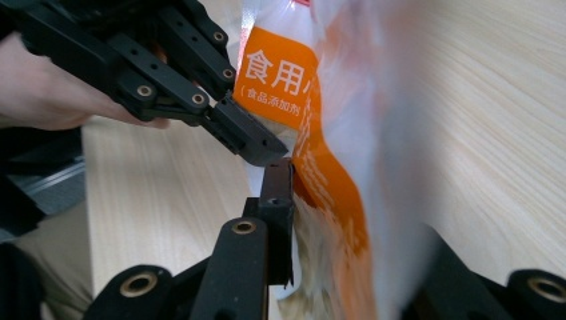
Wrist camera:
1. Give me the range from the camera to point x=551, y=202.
18.7 centimetres.
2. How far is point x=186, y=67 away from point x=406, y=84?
20.0 centimetres.
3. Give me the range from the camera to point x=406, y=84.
26.7 centimetres.
